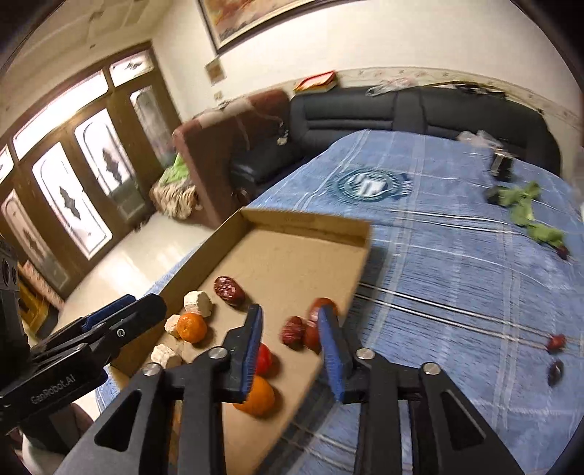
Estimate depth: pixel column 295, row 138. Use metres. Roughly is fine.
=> Roughly 1.46m
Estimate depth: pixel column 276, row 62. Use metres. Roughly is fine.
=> Roughly 1.37m
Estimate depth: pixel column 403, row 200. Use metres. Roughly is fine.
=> Roughly 0.31m
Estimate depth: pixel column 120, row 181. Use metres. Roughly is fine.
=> Roughly 2.31m
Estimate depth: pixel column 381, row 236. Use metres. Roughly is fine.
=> Roughly 0.27m
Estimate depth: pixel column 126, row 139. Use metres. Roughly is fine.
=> Roughly 2.15m
